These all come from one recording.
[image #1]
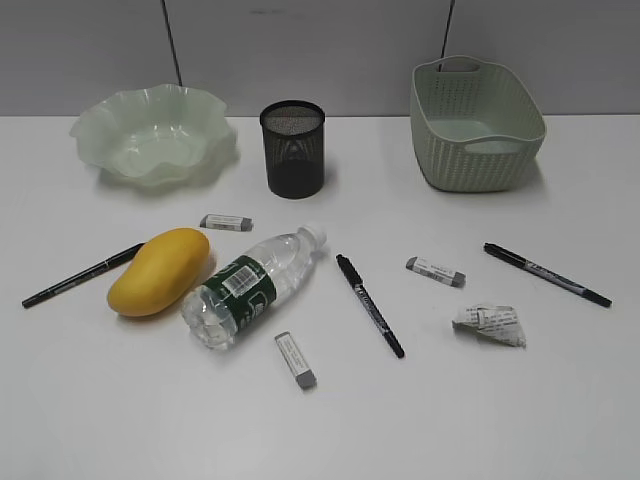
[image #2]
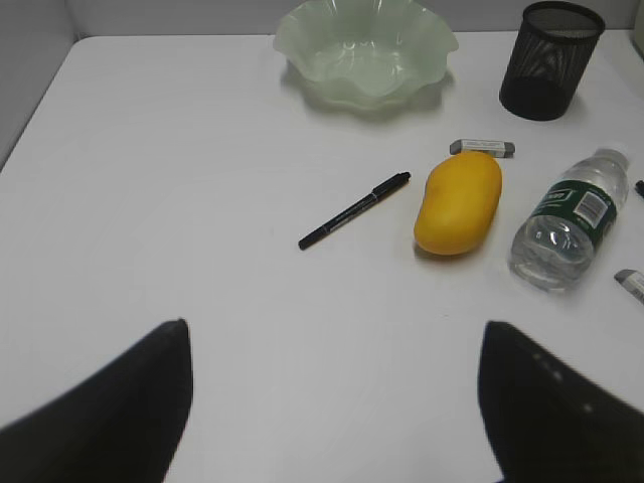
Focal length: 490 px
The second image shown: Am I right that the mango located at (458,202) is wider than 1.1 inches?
Yes
